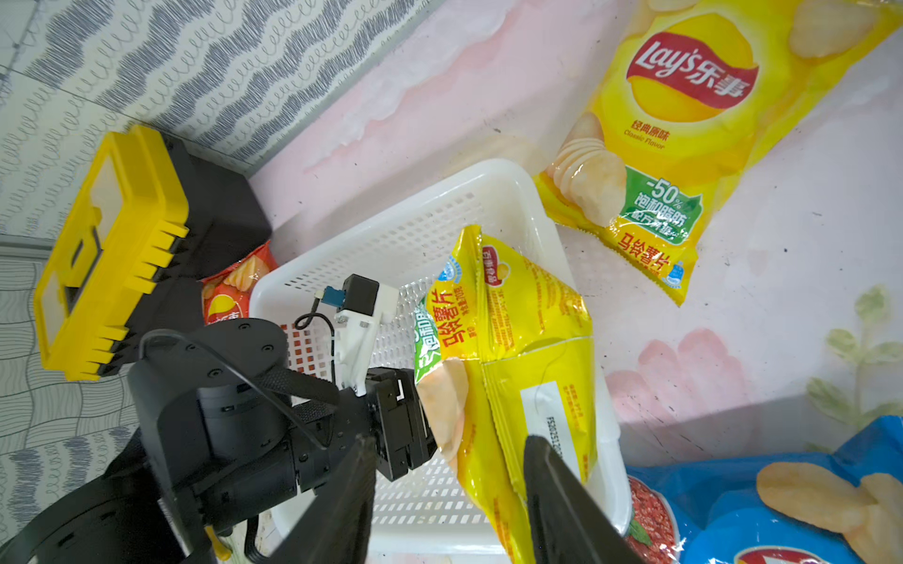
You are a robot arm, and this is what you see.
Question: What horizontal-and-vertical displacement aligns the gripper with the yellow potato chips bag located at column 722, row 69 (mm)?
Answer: right by 190 millimeters, then up by 110 millimeters

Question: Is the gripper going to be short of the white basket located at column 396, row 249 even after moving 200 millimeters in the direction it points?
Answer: yes

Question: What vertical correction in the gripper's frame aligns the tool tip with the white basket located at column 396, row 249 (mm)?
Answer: down by 40 millimeters

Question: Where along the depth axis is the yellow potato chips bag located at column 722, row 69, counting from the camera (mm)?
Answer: 221 millimeters

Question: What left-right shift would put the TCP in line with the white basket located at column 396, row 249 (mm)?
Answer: left by 57 millimeters

